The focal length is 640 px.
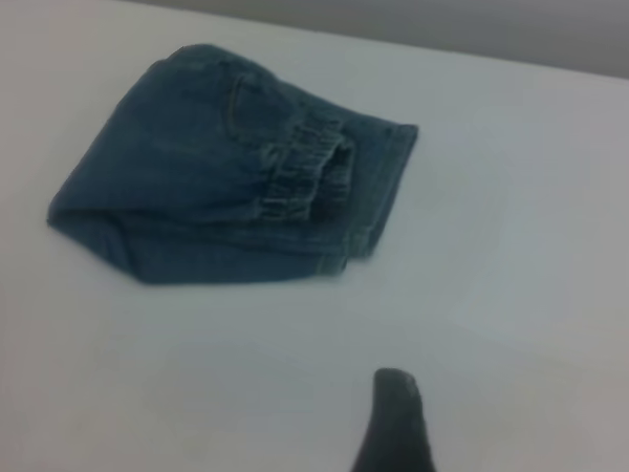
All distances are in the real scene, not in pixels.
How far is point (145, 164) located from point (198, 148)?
0.159ft

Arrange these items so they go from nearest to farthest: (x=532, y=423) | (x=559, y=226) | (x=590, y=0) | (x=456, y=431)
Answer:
1. (x=456, y=431)
2. (x=532, y=423)
3. (x=559, y=226)
4. (x=590, y=0)

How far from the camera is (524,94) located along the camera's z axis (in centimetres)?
69.2

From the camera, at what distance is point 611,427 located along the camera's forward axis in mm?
448

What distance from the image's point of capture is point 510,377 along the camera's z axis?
0.471 m

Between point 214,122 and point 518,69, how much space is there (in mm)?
360

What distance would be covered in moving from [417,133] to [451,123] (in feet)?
0.141

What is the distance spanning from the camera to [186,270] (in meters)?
0.517

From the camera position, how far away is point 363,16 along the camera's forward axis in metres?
0.823

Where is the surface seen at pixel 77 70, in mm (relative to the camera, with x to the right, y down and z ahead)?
(-262, -182, 710)

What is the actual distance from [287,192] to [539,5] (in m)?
0.423

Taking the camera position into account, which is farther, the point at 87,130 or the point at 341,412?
the point at 87,130

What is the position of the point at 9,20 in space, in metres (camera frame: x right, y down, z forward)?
(-0.370, -0.262, 0.783)

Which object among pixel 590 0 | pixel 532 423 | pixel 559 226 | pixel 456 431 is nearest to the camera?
pixel 456 431

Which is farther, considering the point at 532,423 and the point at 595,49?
the point at 595,49

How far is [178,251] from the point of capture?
523 mm

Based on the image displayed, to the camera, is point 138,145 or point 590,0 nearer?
point 138,145

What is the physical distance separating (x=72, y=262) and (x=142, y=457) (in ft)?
0.604

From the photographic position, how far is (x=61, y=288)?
516 millimetres

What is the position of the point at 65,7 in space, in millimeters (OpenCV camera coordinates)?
(-311, -285, 805)

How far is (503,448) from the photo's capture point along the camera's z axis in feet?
1.431

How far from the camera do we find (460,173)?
61.2 cm

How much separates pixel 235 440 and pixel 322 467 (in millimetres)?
62
